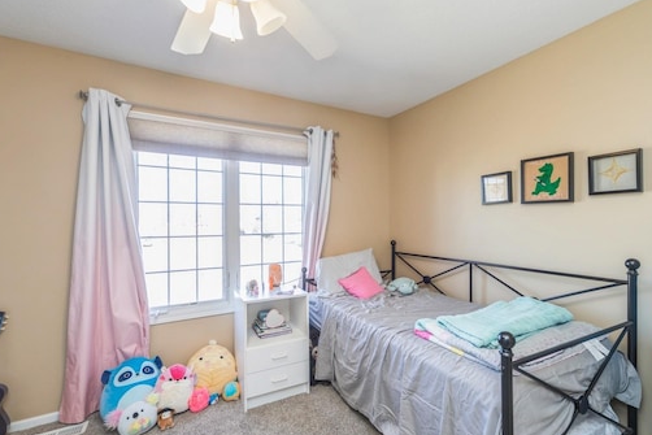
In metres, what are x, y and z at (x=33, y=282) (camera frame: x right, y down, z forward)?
(-1.89, 0.43, 2.03)

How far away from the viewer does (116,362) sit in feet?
7.06

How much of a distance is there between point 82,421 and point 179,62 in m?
2.52

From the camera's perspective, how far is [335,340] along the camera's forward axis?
2301mm

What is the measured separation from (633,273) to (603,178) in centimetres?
54

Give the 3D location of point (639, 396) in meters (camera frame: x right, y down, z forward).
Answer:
(1.60, 0.92, 1.50)

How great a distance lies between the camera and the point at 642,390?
5.13 ft

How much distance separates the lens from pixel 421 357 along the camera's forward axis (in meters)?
1.56

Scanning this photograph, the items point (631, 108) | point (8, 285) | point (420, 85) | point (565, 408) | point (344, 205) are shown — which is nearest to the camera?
point (565, 408)

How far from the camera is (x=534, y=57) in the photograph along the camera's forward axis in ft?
6.85

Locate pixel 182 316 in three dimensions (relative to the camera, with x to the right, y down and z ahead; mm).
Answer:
(-1129, 787, 2439)

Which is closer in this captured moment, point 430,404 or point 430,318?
point 430,404

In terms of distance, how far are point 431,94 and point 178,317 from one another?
9.32 feet

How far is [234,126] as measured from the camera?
2648 mm

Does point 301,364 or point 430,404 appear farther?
point 301,364

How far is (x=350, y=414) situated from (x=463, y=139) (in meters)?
2.27

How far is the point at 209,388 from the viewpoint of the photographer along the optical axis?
2.24 m

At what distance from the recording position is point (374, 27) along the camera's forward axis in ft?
6.14

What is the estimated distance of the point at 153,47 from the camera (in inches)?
83.1

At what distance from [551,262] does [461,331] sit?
3.08ft

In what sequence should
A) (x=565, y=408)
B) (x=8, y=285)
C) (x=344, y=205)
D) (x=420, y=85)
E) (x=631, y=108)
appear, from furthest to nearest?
(x=344, y=205), (x=420, y=85), (x=8, y=285), (x=631, y=108), (x=565, y=408)

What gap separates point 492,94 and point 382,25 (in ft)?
3.50

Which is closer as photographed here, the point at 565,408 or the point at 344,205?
the point at 565,408
